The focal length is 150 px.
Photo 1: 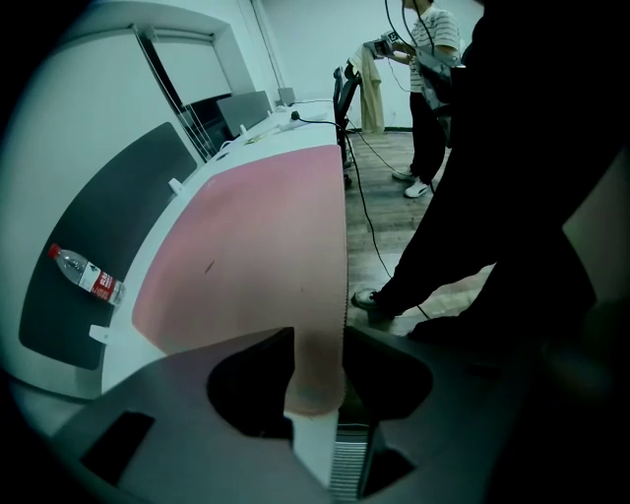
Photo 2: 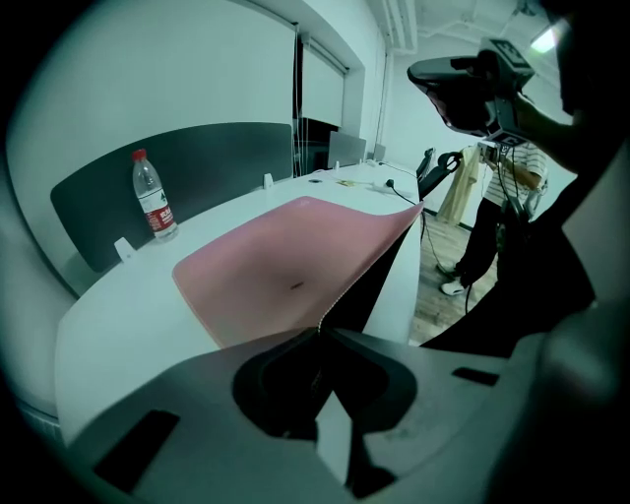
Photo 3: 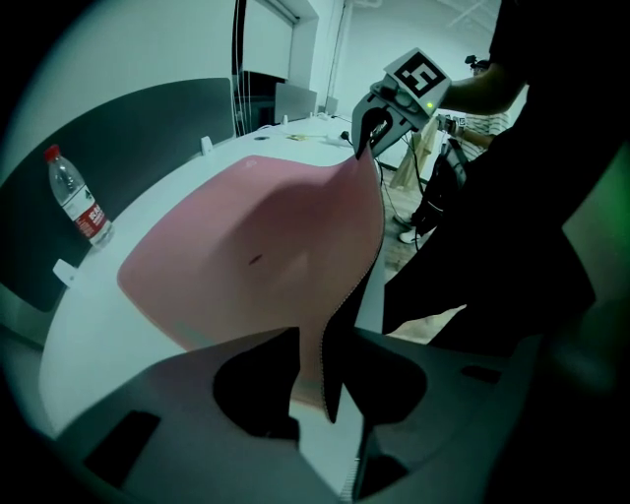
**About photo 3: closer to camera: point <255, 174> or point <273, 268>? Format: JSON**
{"answer": "point <273, 268>"}

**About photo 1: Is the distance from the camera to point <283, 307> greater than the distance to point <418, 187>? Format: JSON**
{"answer": false}

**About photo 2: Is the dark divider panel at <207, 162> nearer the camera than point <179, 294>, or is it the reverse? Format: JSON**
{"answer": "point <179, 294>"}

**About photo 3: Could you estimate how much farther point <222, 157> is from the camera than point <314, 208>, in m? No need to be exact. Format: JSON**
{"answer_m": 0.12}

